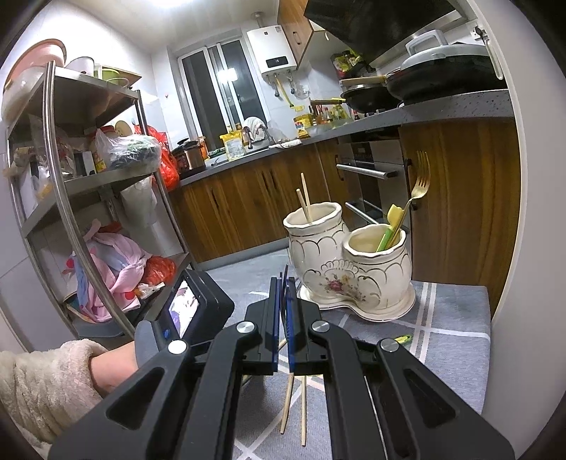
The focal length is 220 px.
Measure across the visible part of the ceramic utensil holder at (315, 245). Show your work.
Real size ≈ 15.4 cm
Edge pixels: (312, 204), (329, 303)
Apparent size = √((329 - 312)² + (303 - 204)²) = 100 px
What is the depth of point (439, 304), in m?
0.242
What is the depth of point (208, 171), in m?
1.517
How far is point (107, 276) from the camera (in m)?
0.469
